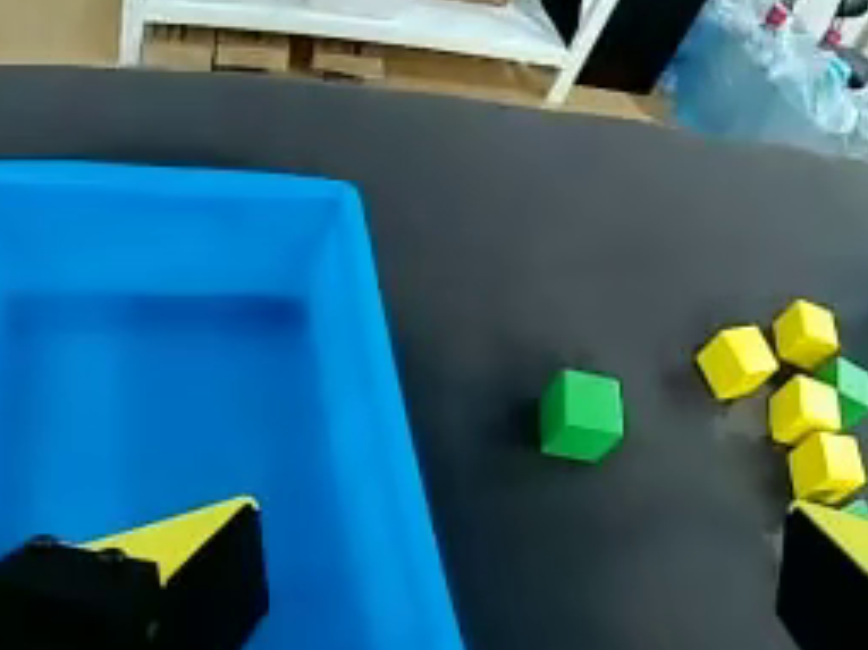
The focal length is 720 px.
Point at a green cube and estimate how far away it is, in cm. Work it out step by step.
Location: (580, 413)
Edge pixels: (582, 372), (582, 461)
Size in the image = 461 − 372 = 89 px
Actual size ≈ 4.2 cm
Distance = focal length × actual size / size in the image = 720 × 4.2 / 89 = 34.0 cm
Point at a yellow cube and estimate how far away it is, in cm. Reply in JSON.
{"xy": [733, 362], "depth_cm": 38.7}
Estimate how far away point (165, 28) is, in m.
1.447
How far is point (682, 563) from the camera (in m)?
0.313
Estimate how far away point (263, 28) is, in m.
1.482
